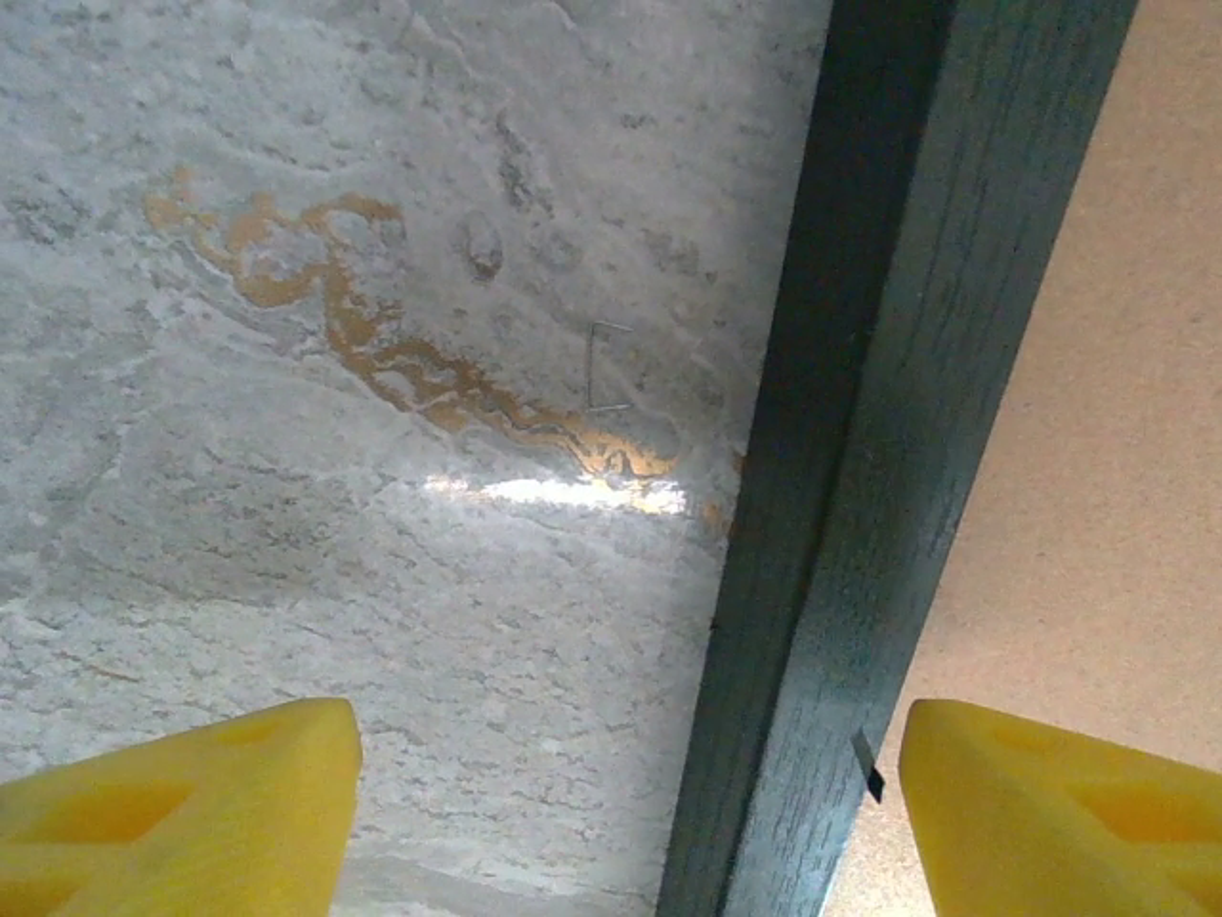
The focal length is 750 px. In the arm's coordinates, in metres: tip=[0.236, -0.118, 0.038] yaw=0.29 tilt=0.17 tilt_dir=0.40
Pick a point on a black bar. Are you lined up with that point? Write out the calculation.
Black bar: pixel (957, 109)
Spot straight below the gripper: (602, 611)
Offset right in the picture: about 0.032 m
Offset up in the picture: about 0.071 m
Picture right, in the arm's axes = (cos(yaw), sin(yaw)) = (cos(0.29), sin(0.29)) = (0.958, 0.286)
Picture up, in the arm's axes = (-sin(yaw), cos(yaw)) = (-0.286, 0.958)
Move = offset right * picture right + offset up * picture up = 0.032 * (0.958, 0.286) + 0.071 * (-0.286, 0.958) = (0.010, 0.077) m
Goal = tip + move = (0.236, -0.118) + (0.010, 0.077) = (0.246, -0.041) m
Distance to move = sqrt(0.010^2 + 0.077^2) = 0.078 m
Lined up (within 0.02 m)? 0.078 >= 0.02, so no
